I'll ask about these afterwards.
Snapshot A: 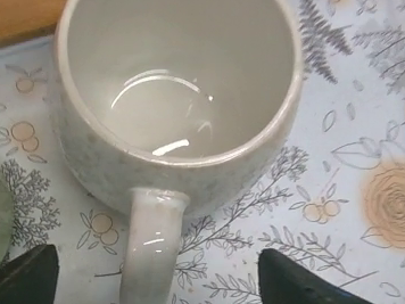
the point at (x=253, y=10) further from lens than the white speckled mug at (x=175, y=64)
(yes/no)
no
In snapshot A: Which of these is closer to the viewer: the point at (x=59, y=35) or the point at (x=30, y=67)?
point at (x=59, y=35)
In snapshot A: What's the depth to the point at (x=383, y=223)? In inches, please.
9.1
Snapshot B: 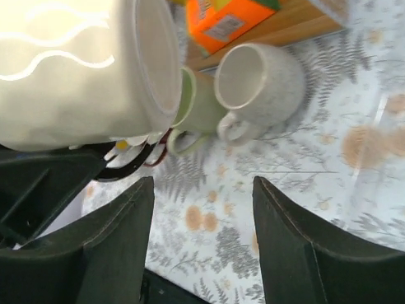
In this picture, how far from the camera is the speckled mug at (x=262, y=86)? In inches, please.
13.4
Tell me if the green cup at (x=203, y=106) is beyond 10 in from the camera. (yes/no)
yes
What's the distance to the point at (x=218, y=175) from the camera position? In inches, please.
19.6
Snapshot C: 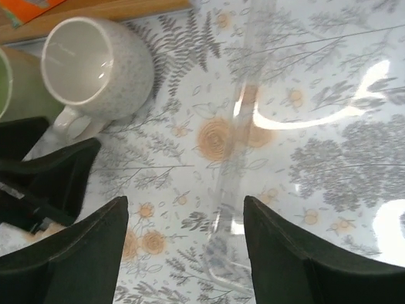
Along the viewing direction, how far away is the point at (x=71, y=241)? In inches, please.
3.4
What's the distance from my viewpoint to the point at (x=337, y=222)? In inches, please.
11.4
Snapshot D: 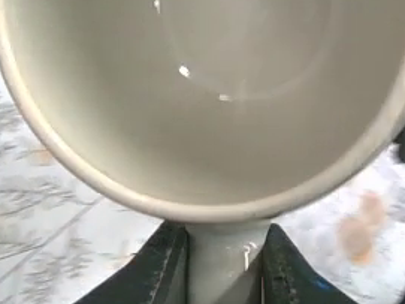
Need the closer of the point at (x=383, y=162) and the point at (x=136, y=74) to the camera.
point at (x=136, y=74)
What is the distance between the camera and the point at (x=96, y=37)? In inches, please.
5.1
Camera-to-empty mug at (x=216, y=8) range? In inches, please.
5.4
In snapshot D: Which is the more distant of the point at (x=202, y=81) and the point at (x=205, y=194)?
point at (x=202, y=81)
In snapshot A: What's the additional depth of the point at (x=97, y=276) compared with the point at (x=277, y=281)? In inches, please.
2.9
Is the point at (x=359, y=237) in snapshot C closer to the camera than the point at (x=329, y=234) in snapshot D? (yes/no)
yes
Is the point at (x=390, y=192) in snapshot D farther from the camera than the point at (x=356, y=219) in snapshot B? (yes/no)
yes
